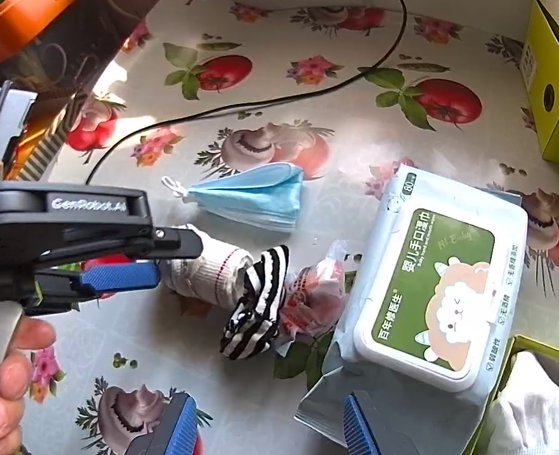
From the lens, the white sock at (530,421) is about 144 millimeters away.
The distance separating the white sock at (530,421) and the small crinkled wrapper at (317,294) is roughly 145 millimeters.
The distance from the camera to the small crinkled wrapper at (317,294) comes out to 212 millimeters.
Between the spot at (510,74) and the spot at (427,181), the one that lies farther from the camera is the spot at (510,74).
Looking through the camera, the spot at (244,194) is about 275 millimeters away.
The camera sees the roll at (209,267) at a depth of 235 millimeters.
